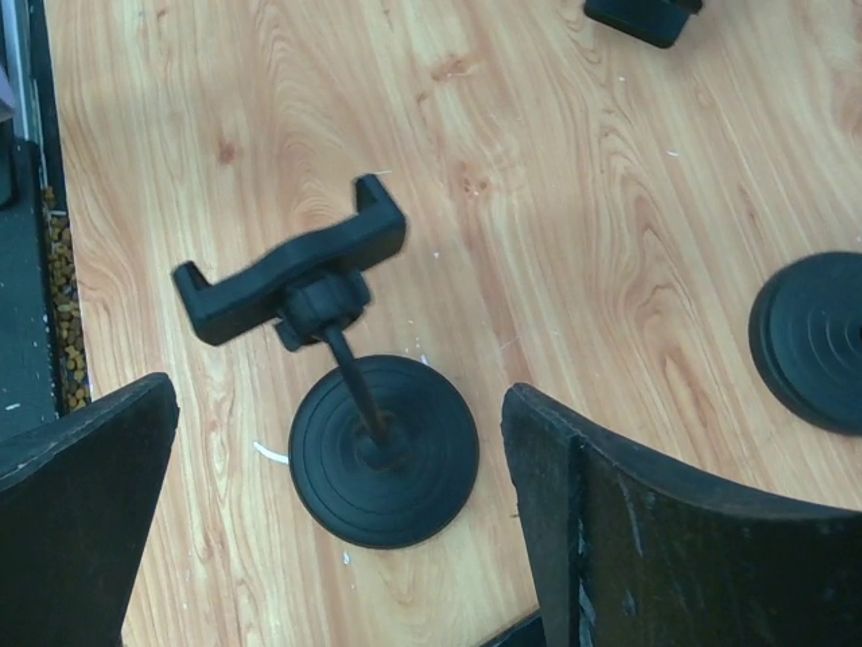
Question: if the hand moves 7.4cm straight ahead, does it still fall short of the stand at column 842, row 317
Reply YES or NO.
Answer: YES

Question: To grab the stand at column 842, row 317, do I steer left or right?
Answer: right

